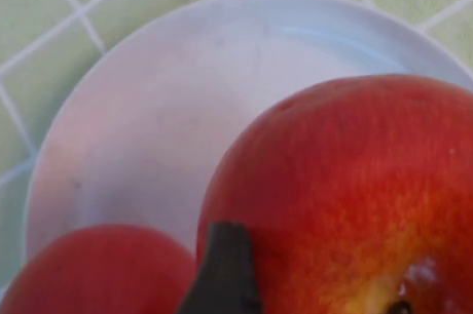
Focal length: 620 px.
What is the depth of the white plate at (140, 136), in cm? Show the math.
Real size ≈ 16.5 cm
Edge pixels: (27, 206), (401, 23)
Size in pixels = √((401 - 27)² + (206 - 23)²) = 416 px
Depth = focal length × real size / size in pixels = 620 × 16.5 / 416 = 24.6 cm
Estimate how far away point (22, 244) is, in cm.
27.0
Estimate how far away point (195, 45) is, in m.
0.242
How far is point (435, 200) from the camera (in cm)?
11.0
